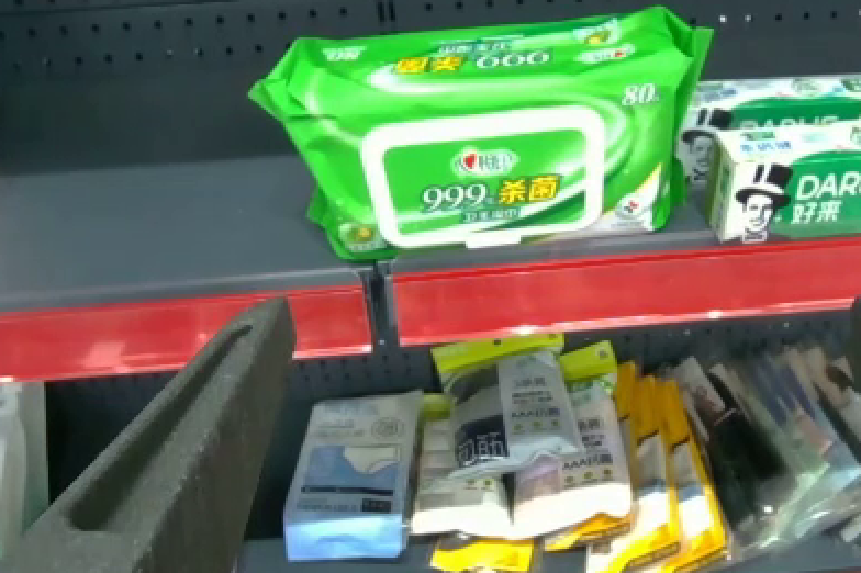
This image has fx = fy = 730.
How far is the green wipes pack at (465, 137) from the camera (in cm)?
34.7
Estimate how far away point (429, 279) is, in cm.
38.7
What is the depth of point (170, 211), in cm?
44.1
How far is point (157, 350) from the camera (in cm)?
39.1
